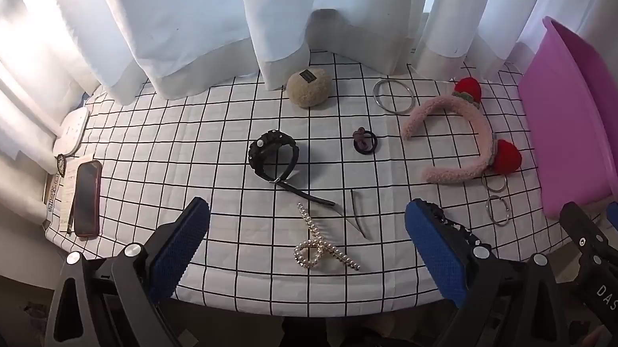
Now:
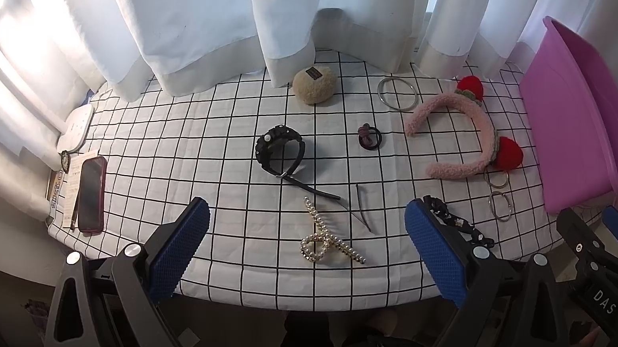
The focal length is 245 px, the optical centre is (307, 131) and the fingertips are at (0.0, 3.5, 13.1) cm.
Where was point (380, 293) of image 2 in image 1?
[375, 300]
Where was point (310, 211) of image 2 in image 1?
[304, 217]
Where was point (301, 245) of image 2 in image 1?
[295, 251]
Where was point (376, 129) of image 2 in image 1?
[372, 133]
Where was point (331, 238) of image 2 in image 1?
[325, 245]
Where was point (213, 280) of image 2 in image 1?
[207, 286]
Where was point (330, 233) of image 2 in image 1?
[324, 239]
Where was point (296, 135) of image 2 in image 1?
[289, 140]
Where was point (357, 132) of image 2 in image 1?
[352, 136]
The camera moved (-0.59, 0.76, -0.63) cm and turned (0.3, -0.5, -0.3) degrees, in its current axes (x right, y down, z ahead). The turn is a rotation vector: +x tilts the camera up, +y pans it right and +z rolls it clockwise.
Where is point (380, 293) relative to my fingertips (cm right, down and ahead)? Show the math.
In image 1: (375, 300)
Lens distortion: too large to triangulate
Depth by eye: about 24.4 cm
Right of the camera: about 9.1 cm
Down from the camera: about 20.1 cm
Offset = (right, down, depth) - fingertips = (9.1, 20.1, 24.4) - (0.0, 3.5, 13.1) = (9.1, 16.6, 11.3) cm
Would closing now pinch that exact spot? no
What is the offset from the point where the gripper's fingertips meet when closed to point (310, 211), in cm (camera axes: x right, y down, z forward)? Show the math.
In image 1: (304, 217)
Lens distortion: small
With the camera's turn undone = (304, 217) rotated by (-0.3, 0.5, 0.3) degrees = (306, 218)
Shift in y = 218 - 211 = 7 px, too small to triangulate
Depth by eye: about 30.0 cm
Right of the camera: about 0.3 cm
Down from the camera: about 10.2 cm
Offset = (right, down, depth) - fingertips = (0.3, 10.2, 30.0) - (0.0, 3.5, 13.1) = (0.3, 6.7, 16.9) cm
Would closing now pinch that exact spot? no
